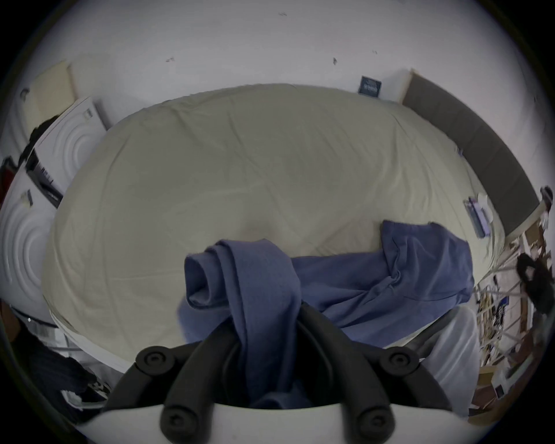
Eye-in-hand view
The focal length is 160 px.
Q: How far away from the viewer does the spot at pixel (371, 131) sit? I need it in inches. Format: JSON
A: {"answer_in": 14.2}
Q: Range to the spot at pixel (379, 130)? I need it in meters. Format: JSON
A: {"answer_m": 0.366}
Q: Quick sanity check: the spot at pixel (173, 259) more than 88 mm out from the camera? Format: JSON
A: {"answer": true}
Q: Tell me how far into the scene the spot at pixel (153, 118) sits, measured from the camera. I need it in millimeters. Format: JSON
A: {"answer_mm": 417}
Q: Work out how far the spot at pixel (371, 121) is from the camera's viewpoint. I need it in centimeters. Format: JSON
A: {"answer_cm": 39.0}
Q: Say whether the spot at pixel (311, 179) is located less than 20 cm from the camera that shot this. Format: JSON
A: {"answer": false}
